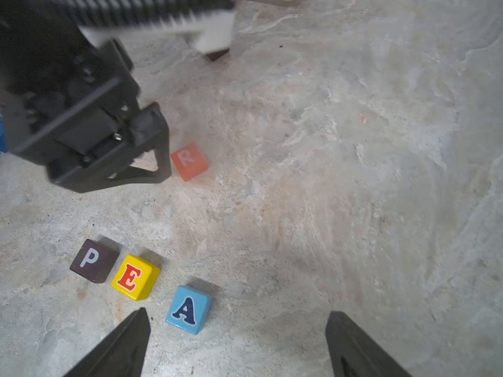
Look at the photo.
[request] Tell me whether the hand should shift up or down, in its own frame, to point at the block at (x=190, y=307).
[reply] down
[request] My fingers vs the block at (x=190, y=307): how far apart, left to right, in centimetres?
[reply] left 4.0 cm
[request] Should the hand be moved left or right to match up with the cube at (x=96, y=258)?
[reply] left
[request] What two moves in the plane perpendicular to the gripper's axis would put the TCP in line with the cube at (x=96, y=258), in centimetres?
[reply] left 13.7 cm / down 5.0 cm
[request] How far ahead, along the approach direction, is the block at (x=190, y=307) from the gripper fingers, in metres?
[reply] 0.059 m
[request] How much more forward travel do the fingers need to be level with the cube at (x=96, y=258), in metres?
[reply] 0.094 m
